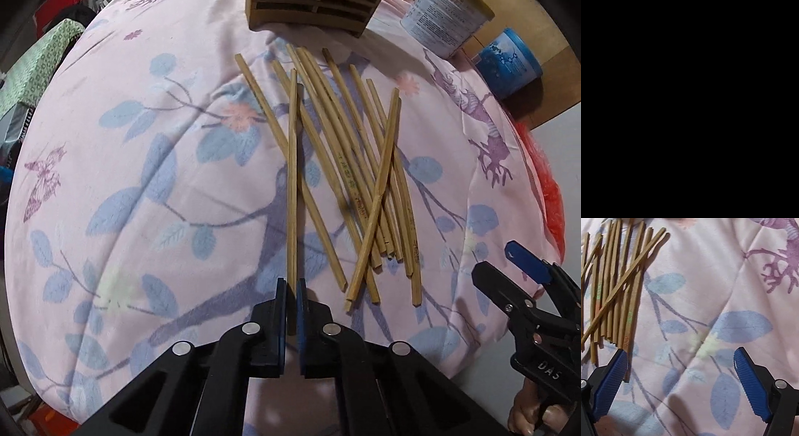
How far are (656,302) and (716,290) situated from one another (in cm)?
6.8

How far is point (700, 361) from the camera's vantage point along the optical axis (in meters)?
0.160

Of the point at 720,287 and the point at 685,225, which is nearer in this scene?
the point at 720,287

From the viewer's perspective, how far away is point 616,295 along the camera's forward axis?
0.184 meters

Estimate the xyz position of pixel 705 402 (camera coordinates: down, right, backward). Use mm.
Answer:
(73, 15, -147)

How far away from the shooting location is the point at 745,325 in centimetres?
16.6

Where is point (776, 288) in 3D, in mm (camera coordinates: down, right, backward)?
(-43, 105, -176)

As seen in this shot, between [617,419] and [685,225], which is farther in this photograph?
[685,225]

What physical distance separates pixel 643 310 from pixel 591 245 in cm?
16.2

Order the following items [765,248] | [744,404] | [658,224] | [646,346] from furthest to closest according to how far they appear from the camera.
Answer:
[658,224] → [765,248] → [646,346] → [744,404]

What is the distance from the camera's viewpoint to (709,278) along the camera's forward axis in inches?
7.24

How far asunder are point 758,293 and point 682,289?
8.6 cm

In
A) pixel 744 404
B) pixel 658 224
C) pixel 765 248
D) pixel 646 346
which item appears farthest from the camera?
pixel 658 224

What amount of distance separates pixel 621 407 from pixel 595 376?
0.089m

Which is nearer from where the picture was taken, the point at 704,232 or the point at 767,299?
the point at 767,299

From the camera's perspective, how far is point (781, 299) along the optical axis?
172 millimetres

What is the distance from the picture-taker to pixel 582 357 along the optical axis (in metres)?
0.168

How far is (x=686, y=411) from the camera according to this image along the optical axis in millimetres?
145

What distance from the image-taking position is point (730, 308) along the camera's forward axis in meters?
0.173

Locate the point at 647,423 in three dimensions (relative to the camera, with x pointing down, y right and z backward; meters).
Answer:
(0.097, -0.040, -0.141)

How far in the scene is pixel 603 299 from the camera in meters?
0.184

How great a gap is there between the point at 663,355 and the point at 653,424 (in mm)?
72

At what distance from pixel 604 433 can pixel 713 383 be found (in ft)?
0.426
